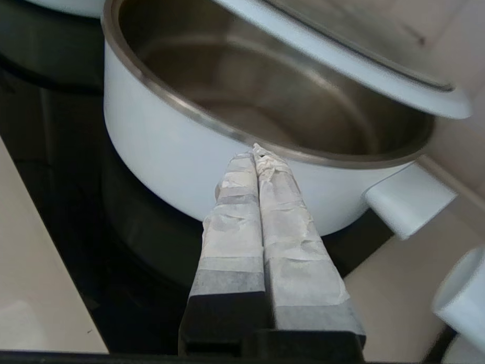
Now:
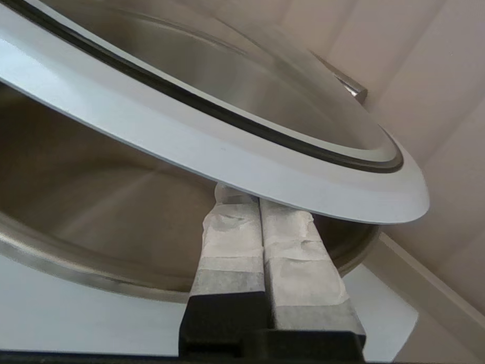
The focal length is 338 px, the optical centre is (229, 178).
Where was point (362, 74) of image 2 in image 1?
[421, 21]
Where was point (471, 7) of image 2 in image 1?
out of view
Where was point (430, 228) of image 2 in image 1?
[473, 153]
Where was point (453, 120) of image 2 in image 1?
out of view
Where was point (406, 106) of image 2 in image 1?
[459, 48]
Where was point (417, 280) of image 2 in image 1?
[458, 197]
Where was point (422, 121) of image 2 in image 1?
[472, 60]
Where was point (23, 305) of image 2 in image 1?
[212, 165]
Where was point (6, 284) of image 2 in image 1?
[206, 151]
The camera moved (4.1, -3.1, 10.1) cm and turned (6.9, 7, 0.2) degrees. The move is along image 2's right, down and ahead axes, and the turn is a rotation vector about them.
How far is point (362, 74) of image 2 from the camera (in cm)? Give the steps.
Same point in image 1: (421, 21)
Lens distortion: small
Corrected for the turn = (421, 21) rotated by (-6.9, -7, -0.2) degrees = (362, 75)
Shift in y = 75 - 74 = 1 px, too small to triangulate
Depth by eye ≈ 36.1 cm
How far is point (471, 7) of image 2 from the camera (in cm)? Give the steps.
Same point in image 1: out of view, so can't triangulate
Depth by eye ≈ 28.8 cm
